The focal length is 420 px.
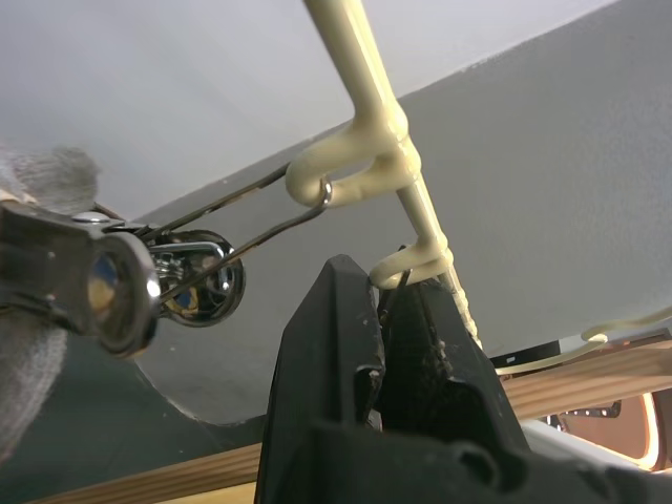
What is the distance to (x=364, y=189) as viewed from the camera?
2.89 inches

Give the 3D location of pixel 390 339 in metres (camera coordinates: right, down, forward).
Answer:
(0.010, 0.016, 0.076)

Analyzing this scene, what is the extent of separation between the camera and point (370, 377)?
6.3 centimetres

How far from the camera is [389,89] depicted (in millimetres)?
63

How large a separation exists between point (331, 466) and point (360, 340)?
0.075 ft

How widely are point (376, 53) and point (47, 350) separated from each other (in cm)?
10.3

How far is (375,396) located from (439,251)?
31mm

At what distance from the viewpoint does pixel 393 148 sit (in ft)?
0.22

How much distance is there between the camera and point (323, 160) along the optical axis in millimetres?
69

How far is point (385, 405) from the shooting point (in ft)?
0.23

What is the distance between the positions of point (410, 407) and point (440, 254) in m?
0.03

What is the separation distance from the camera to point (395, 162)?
0.07 meters

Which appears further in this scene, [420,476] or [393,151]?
[393,151]

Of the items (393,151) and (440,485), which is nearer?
(440,485)

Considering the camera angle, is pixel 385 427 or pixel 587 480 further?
pixel 385 427

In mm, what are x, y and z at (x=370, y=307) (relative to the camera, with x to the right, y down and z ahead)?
(6, 10, 73)

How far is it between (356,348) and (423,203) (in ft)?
0.10

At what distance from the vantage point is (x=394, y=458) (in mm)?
48

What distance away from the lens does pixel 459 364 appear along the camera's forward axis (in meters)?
0.06

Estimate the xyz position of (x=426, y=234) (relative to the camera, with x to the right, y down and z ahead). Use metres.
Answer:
(0.018, -0.003, 0.080)
